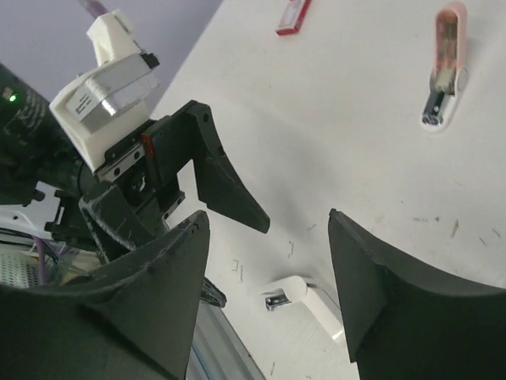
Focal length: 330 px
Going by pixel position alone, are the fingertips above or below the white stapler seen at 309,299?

Above.

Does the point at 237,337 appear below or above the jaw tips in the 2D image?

Below.

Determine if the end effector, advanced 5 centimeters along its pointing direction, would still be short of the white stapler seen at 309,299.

No.

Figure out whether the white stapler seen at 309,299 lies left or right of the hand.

Right.

